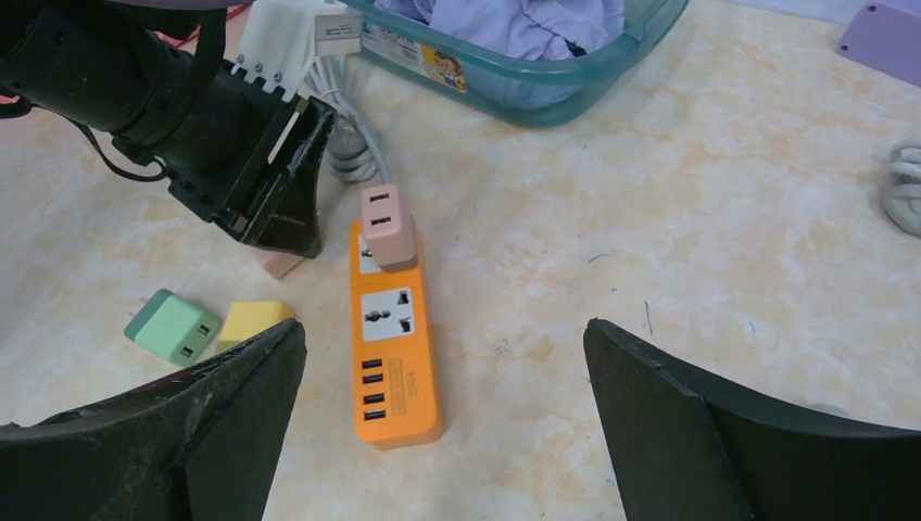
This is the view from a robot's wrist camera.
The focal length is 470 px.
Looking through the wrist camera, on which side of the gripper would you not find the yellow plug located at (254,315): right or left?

right

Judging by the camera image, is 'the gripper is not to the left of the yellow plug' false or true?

true

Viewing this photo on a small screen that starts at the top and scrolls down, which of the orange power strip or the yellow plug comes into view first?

the yellow plug

